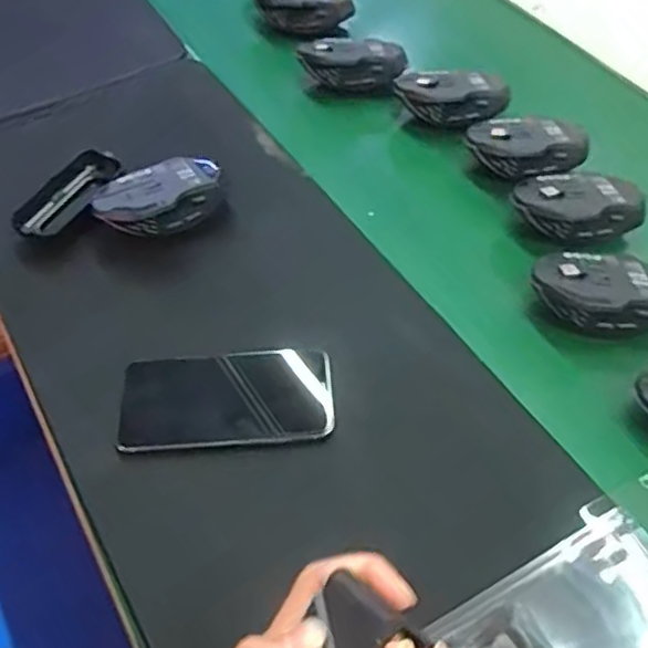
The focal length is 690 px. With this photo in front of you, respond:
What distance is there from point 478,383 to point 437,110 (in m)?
0.29

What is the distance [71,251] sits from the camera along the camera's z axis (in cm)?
61.3

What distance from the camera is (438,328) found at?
57.7 centimetres

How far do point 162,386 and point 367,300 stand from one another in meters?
0.19

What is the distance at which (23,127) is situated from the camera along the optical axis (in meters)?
0.76

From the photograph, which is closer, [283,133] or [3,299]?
[3,299]

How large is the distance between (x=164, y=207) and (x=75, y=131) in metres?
0.29

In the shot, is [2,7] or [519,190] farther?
[2,7]

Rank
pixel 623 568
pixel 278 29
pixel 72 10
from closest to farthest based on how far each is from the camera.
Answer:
1. pixel 623 568
2. pixel 278 29
3. pixel 72 10

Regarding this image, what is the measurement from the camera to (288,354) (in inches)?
20.54

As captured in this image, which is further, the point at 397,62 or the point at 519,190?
the point at 397,62

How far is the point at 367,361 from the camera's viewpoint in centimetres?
58.0

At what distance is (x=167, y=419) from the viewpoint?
1.651ft

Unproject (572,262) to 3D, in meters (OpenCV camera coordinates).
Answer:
(0.200, -0.049, 0.553)

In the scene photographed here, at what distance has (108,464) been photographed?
49.4 centimetres

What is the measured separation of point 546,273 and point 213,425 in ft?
0.93

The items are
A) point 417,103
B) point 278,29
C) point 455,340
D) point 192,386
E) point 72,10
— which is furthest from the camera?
point 72,10

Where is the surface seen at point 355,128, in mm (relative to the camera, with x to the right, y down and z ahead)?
(35, -214, 752)

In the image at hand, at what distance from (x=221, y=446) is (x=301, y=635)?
0.24m

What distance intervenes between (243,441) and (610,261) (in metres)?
0.33

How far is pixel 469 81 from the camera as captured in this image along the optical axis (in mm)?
694

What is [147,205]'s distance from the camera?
58.7 centimetres

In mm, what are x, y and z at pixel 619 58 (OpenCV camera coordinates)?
(341, -307, 792)
